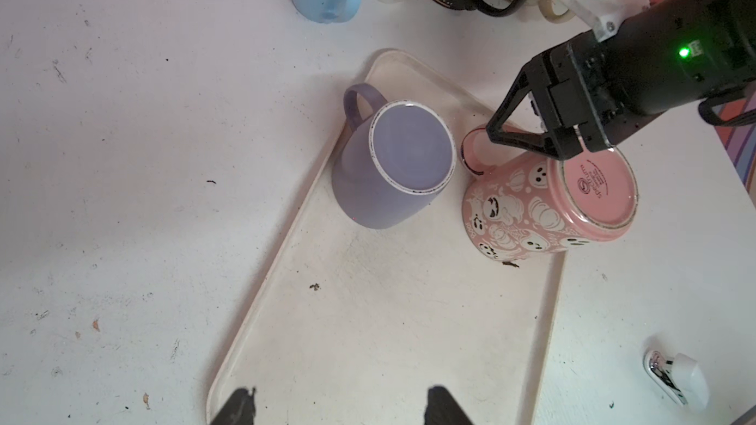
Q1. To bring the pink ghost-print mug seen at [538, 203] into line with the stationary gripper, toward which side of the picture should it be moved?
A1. Left.

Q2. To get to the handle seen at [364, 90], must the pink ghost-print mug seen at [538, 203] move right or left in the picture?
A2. Left.

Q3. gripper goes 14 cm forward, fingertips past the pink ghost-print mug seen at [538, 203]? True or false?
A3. False.

